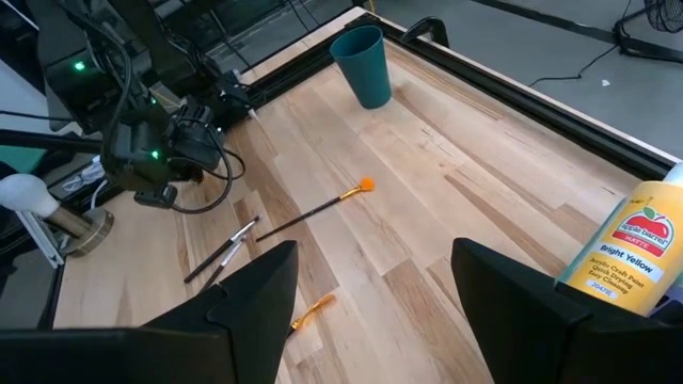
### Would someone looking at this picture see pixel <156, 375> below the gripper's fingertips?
Yes.

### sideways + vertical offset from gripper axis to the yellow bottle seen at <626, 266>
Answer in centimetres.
Aligning the claw with the yellow bottle seen at <626, 266> in the gripper's frame takes 17.2 centimetres right and 6.9 centimetres down.

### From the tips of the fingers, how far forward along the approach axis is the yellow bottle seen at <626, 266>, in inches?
3.9 inches more.

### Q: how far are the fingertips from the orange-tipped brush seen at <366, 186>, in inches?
The fingertips are 14.2 inches from the orange-tipped brush seen at <366, 186>.

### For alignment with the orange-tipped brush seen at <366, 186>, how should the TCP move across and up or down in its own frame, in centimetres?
The alignment correction needed for the orange-tipped brush seen at <366, 186> in the gripper frame is 1.3 centimetres right and 10.2 centimetres down.

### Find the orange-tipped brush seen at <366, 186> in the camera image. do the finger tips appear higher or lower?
In the camera image, the finger tips appear lower than the orange-tipped brush seen at <366, 186>.

